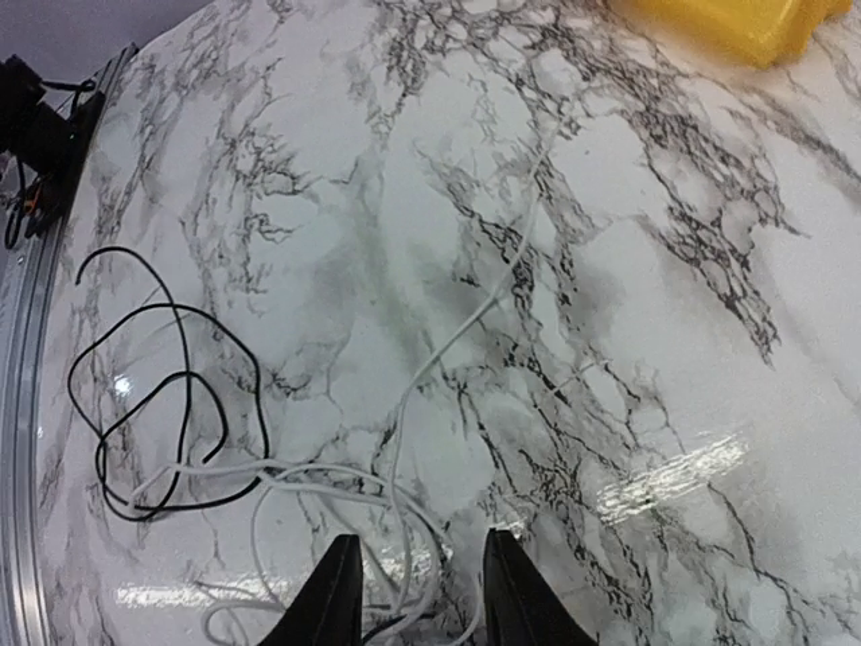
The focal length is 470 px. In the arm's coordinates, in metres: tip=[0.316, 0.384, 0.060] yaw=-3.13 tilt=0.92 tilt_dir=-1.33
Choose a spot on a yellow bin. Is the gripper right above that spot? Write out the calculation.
Yellow bin: pixel (767, 32)
Where the gripper would land: (468, 543)
Offset right in the picture ≈ 0.155 m
Offset up in the picture ≈ 0.174 m
Picture right, in the arm's axes = (cos(yaw), sin(yaw)) = (cos(-3.13), sin(-3.13)) = (-1.000, -0.012)
Picture up, in the arm's axes = (-sin(yaw), cos(yaw)) = (0.012, -1.000)
Move = offset right × picture right + offset up × picture up = 0.155 × (-1.000, -0.012) + 0.174 × (0.012, -1.000) = (-0.153, -0.176) m
Target = tip + move = (0.316, 0.384) + (-0.153, -0.176) = (0.163, 0.208) m
Length of the move = √((-0.153)² + (-0.176)²) = 0.233 m
Lined up (within 0.02 m)? 0.233 ≥ 0.02, so no
